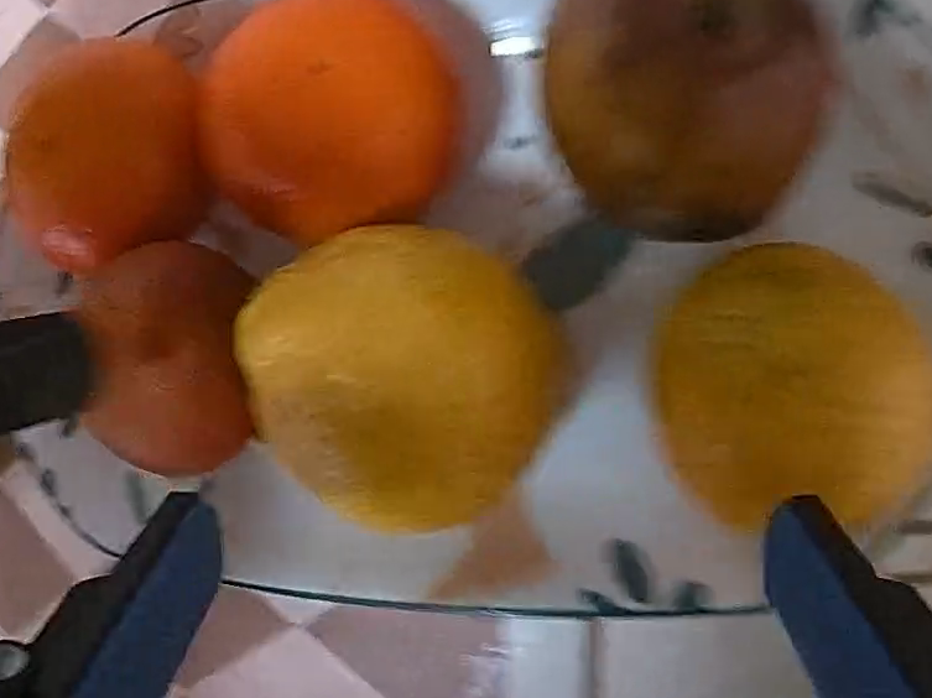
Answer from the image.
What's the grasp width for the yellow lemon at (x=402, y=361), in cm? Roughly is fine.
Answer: roughly 6 centimetres
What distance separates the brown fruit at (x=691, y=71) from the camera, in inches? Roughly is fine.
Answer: roughly 5 inches
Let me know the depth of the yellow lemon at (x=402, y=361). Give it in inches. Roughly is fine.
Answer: roughly 5 inches
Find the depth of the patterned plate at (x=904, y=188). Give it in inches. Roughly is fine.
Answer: roughly 6 inches
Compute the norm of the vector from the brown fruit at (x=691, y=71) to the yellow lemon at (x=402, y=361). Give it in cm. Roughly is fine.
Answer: roughly 7 centimetres
